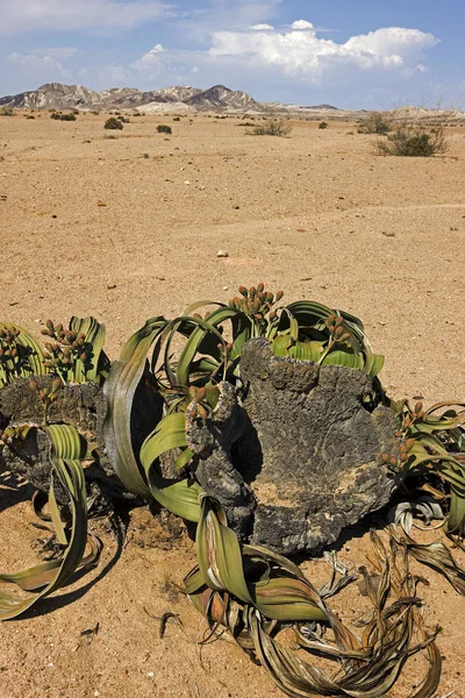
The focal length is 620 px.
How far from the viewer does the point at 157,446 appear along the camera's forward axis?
1.67 m

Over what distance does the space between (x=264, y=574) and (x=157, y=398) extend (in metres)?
0.68

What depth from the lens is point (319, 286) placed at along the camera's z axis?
4445mm

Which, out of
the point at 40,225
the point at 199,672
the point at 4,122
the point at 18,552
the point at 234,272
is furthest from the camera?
the point at 4,122

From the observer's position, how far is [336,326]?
1.94 meters

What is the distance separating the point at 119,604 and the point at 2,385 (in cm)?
74

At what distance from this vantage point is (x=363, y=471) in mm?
1892

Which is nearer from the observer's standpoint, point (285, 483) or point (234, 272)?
point (285, 483)

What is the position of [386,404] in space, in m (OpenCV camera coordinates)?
(0.55, 0.20, 2.20)

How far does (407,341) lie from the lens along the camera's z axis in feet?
11.8

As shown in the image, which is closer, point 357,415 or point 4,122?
point 357,415

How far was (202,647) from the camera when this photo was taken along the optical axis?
5.25ft

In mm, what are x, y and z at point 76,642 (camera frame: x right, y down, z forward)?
(-407, 764, 1610)

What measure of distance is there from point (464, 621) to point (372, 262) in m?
3.64

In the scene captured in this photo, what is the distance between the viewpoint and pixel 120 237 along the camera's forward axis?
18.3ft

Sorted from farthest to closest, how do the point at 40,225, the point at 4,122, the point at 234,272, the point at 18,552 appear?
the point at 4,122 → the point at 40,225 → the point at 234,272 → the point at 18,552

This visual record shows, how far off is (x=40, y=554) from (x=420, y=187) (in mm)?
7414

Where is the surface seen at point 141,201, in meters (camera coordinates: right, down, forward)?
(-0.99, -1.59, 6.68)

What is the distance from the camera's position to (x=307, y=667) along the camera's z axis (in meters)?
1.50

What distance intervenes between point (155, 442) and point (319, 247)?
396 cm

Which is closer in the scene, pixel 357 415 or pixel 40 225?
pixel 357 415

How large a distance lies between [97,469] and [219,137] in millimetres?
11984

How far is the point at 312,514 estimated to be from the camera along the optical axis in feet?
5.85
